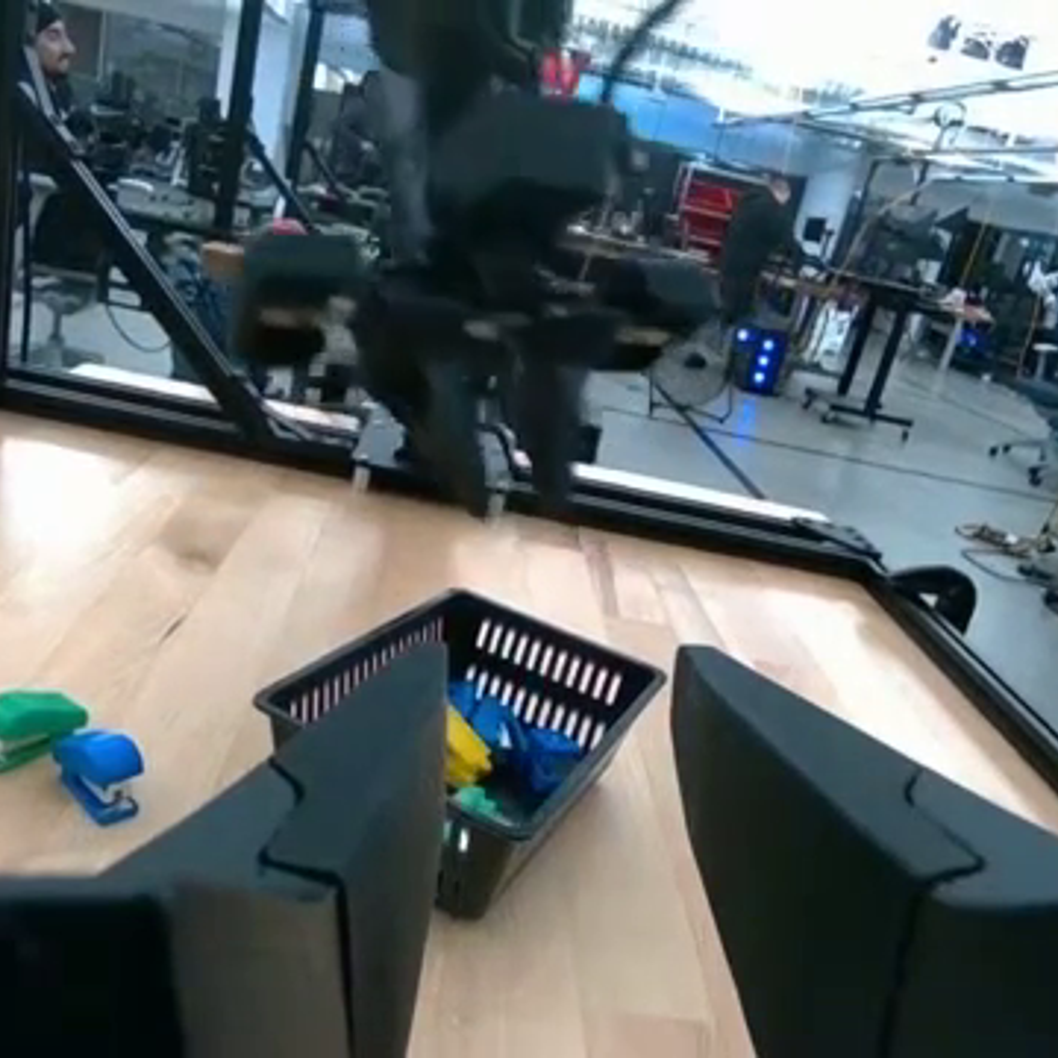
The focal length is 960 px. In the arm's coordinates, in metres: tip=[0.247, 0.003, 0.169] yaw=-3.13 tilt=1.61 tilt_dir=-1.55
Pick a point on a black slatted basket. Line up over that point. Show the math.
Black slatted basket: pixel (574, 689)
Spot straight below the gripper: below the picture
Offset right in the picture ~ 0.062 m
Offset up in the picture ~ 0.295 m
Picture right, in the arm's axes = (cos(yaw), sin(yaw)) = (cos(-3.13), sin(-3.13)) = (-1.000, -0.012)
Picture up, in the arm's axes = (-sin(yaw), cos(yaw)) = (0.012, -1.000)
Move = offset right * picture right + offset up * picture up = 0.062 * (-1.000, -0.012) + 0.295 * (0.012, -1.000) = (-0.058, -0.296) m
Goal = tip + move = (0.247, 0.003) + (-0.058, -0.296) = (0.189, -0.293) m
Distance to move = sqrt((-0.058)**2 + (-0.296)**2) = 0.302 m
Already lined up (within 0.02 m)? 0.302 >= 0.02, so no
